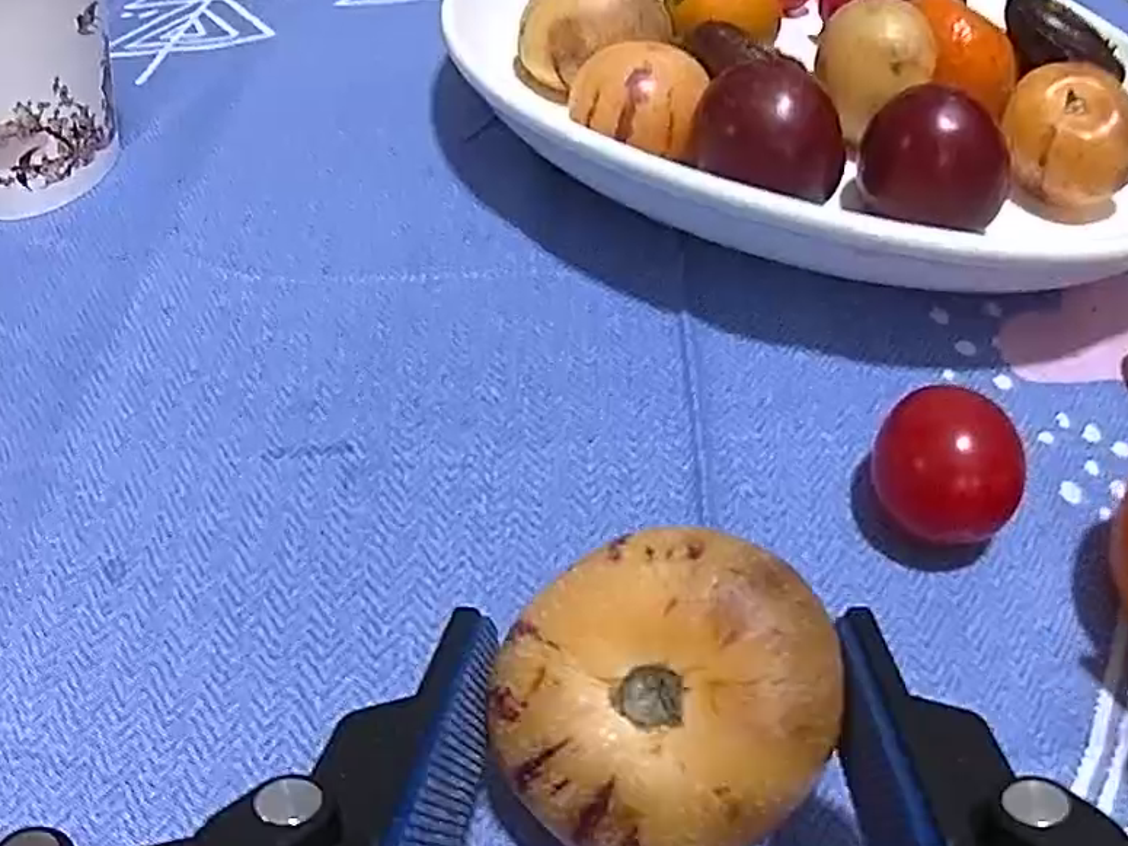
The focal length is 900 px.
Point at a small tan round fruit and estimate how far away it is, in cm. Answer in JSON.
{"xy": [668, 685], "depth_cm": 10.3}
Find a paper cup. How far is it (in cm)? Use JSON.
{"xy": [5, 0], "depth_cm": 16.7}
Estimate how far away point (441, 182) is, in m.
0.235
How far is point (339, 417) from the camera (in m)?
0.175
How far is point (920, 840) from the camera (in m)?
0.075
